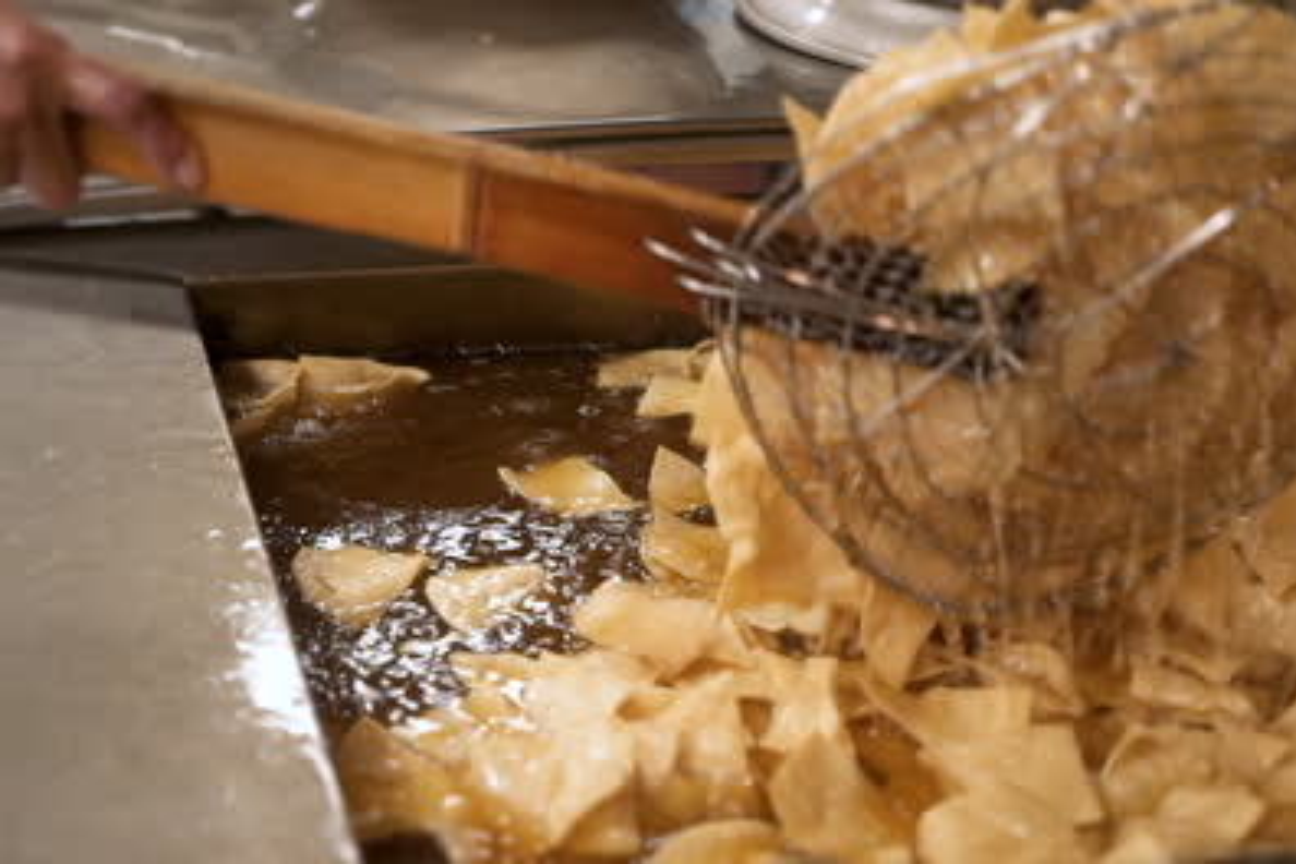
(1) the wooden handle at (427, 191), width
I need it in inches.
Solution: 1.6
